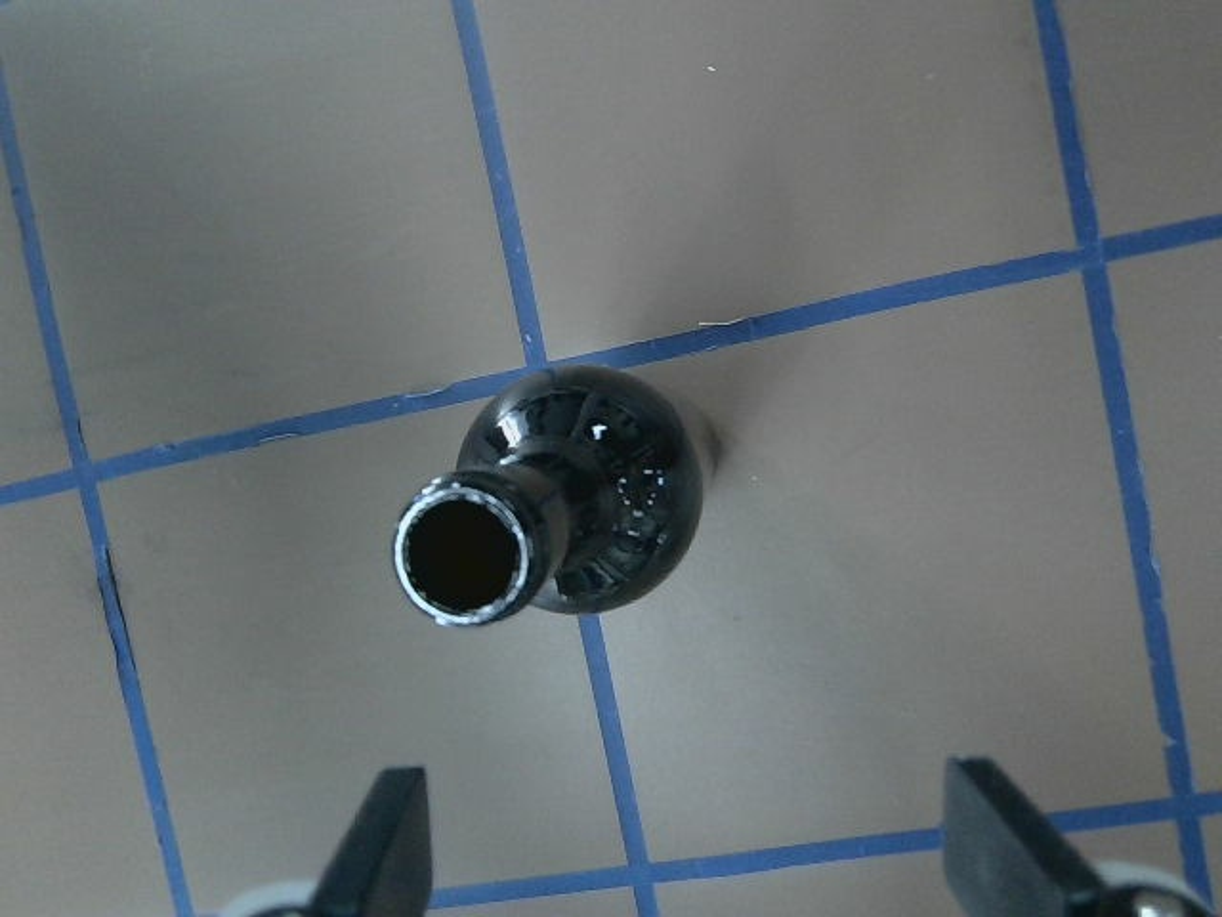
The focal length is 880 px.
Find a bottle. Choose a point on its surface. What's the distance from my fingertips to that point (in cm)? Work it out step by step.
Where the fingertips would meet: at (682, 785), depth ≈ 16.0 cm
Bottle: at (566, 511), depth ≈ 19.0 cm
Forward = object depth − fingertip depth = 19.0 − 16.0 = 3.0 cm
Right of the fingertips ≈ -2.3 cm
Down from the fingertips ≈ -4.8 cm
Total distance = √(forward² + right² + down²) = √(3.0² + (-2.3)² + (-4.8)²) = 6.1 cm
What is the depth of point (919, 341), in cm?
37.9
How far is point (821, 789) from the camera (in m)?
0.399
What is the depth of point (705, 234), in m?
0.389
